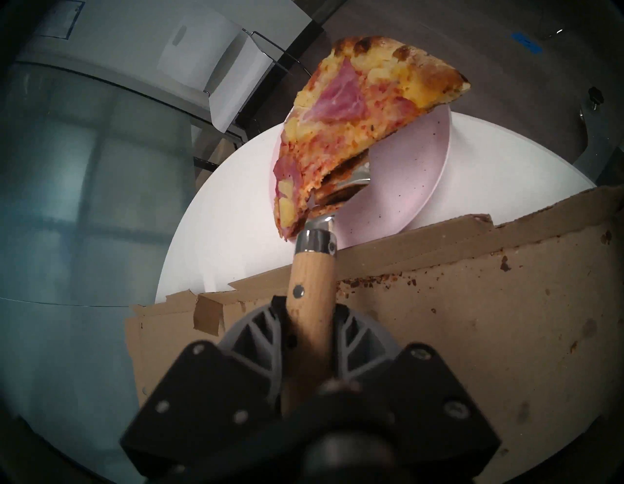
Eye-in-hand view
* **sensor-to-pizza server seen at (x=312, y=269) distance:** 11 centimeters
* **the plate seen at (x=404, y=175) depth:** 18 centimeters
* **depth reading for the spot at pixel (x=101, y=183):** 83 centimeters
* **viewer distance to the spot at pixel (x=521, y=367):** 11 centimeters
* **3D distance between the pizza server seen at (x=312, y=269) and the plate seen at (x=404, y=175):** 11 centimeters
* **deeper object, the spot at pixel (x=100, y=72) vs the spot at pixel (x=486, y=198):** the spot at pixel (x=100, y=72)
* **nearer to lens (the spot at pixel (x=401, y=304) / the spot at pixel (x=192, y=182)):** the spot at pixel (x=401, y=304)
